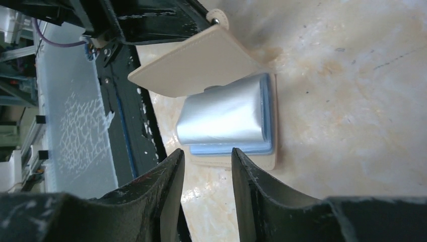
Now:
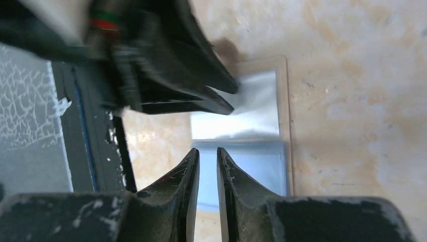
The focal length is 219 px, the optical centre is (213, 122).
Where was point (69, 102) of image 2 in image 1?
[113, 113]
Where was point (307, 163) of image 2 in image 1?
[333, 61]
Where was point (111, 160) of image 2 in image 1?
[147, 152]
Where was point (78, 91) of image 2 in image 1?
[119, 101]
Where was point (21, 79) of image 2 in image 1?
[82, 112]
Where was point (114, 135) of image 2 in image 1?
[148, 127]
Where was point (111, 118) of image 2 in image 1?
[144, 112]
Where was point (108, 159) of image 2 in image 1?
[145, 152]
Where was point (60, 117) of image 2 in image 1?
[107, 130]
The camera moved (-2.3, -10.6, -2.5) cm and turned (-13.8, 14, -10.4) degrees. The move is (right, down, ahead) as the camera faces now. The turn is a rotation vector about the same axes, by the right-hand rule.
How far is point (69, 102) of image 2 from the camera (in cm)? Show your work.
Same point in image 1: (113, 113)
Lens distortion: small
With the camera's turn undone = (113, 113) rotated by (13.8, -14, 10.4) degrees = (40, 24)
Parallax in y = 24 - 102 = -78 px
Pixels from centre = 24 - 122 = -98 px
Depth = (focal length · move down - pixels from centre · move ahead) / parallax = (219 · (-10.6) - (-98) · (-2.5)) / (-78) = (-2321.4 - 245) / (-78) = -2566.4 / (-78) = 32.9 cm
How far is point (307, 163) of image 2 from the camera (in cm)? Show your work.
Same point in image 1: (333, 61)
Lens distortion: small
With the camera's turn undone = (333, 61) rotated by (13.8, -14, 10.4) degrees = (291, 28)
Parallax in y = 28 - 163 = -135 px
Pixels from centre = 28 - 122 = -94 px
Depth = (focal length · move down - pixels from centre · move ahead) / parallax = (219 · (-10.6) - (-94) · (-2.5)) / (-135) = (-2321.4 - 235) / (-135) = -2556.4 / (-135) = 18.9 cm
